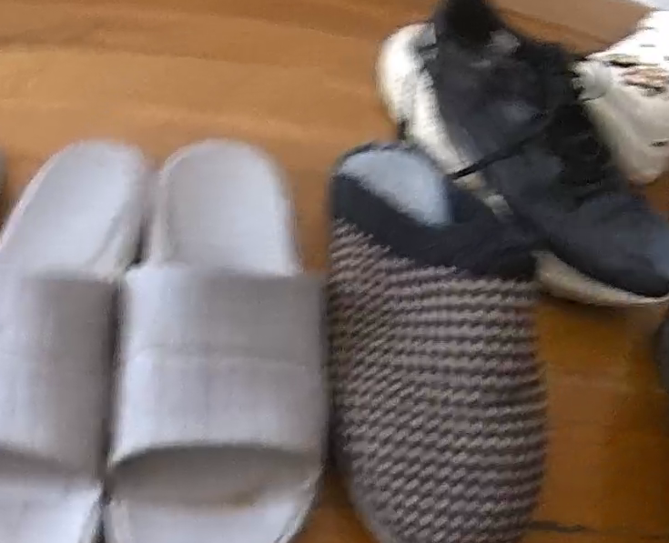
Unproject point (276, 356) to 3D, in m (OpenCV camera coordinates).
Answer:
(-0.025, 0.036, 0.290)

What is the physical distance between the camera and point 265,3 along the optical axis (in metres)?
0.527

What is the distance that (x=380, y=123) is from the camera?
0.457 meters

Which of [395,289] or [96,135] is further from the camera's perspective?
[96,135]

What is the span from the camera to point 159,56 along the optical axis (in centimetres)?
46.3

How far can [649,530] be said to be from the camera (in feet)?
1.024

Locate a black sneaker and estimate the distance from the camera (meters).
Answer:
(536,172), 0.342 meters

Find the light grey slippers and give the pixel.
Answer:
[117, 363]

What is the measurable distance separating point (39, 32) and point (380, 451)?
1.347 ft

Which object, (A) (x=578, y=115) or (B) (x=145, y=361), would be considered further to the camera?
(A) (x=578, y=115)

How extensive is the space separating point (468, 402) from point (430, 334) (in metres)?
0.032

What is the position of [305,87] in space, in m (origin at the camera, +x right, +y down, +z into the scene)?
(-0.021, -0.131, 0.467)

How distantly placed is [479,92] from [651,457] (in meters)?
0.226

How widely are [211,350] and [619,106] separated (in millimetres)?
306

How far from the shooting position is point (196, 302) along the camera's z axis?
0.284 m

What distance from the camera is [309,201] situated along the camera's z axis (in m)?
0.400

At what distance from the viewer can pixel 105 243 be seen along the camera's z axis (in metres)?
0.333

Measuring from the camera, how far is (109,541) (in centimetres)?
25.6

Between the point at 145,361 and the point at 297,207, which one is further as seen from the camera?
the point at 297,207
